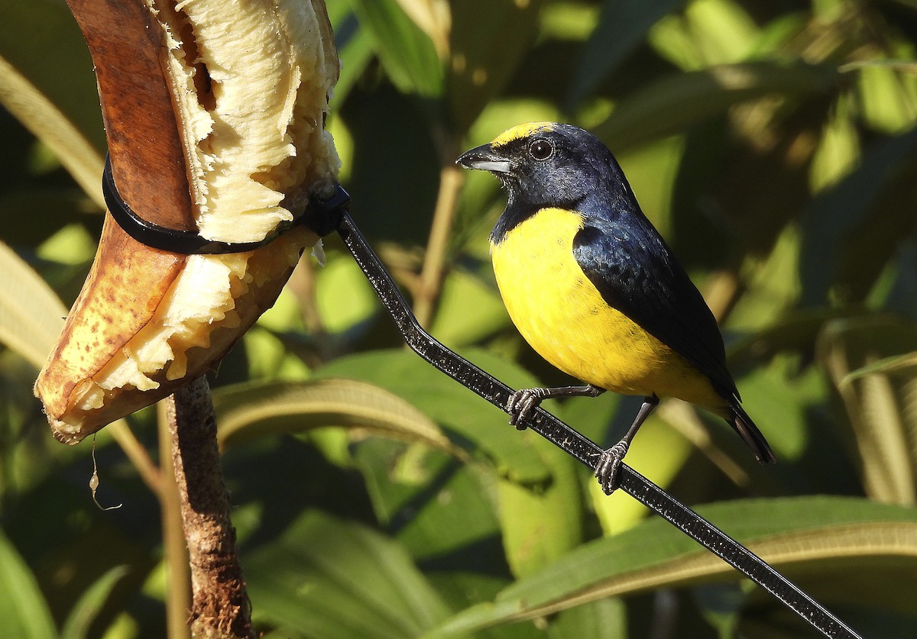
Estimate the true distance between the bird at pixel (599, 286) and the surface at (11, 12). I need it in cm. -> 18.0
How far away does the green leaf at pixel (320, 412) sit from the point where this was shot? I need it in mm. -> 467
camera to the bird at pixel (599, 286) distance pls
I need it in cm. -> 38.7
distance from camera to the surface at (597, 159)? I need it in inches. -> 16.2
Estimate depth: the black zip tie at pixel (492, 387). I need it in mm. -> 320
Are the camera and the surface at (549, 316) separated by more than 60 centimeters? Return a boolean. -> false
